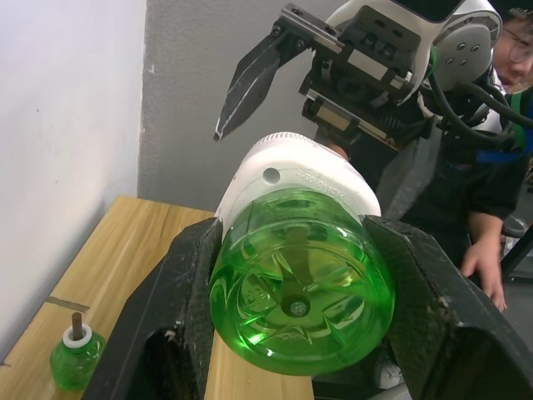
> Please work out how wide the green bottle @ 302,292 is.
Approx. 1.7 in.
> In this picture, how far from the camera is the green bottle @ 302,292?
Approx. 3.1 in.
